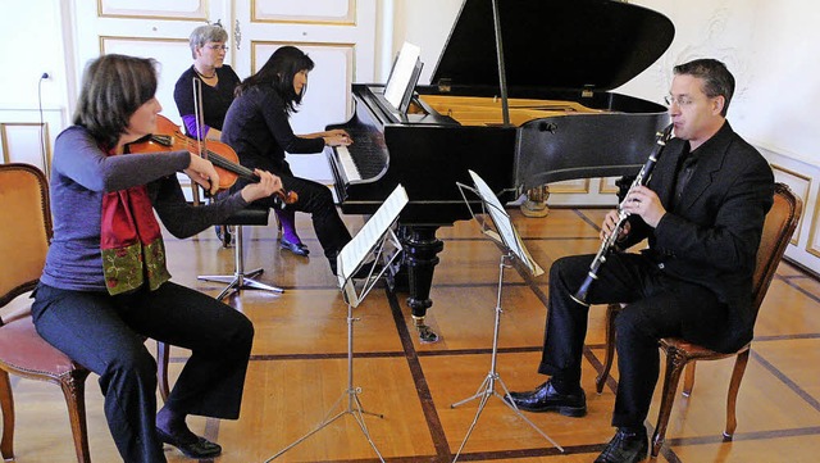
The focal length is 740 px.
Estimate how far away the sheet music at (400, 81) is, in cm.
365.8
